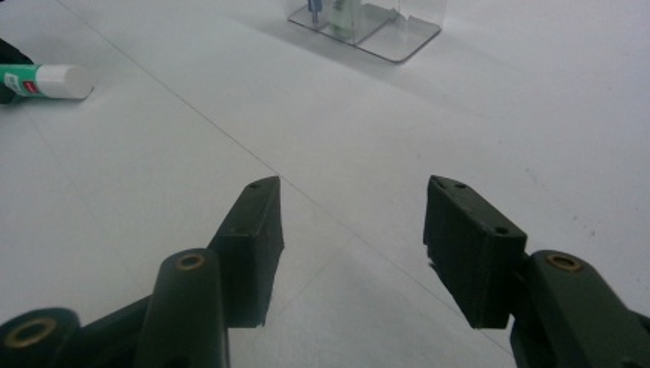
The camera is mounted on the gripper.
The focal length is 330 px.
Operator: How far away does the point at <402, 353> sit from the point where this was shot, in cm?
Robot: Its depth is about 13.4 centimetres.
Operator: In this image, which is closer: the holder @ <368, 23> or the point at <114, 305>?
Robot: That's the point at <114, 305>.
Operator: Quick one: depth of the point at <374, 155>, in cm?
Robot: It's 19.5 centimetres away.
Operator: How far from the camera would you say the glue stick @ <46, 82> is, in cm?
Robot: It's about 26.0 centimetres away.
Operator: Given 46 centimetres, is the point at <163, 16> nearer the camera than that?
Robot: yep
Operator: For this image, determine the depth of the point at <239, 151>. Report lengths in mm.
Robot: The depth is 212 millimetres.
